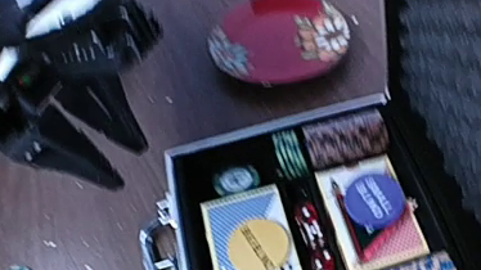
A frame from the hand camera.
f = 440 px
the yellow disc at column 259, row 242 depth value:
32.7 cm
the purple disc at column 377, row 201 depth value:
32.8 cm
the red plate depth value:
48.0 cm
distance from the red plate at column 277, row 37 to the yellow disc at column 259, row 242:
25.7 cm
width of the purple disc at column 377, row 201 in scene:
4.7 cm
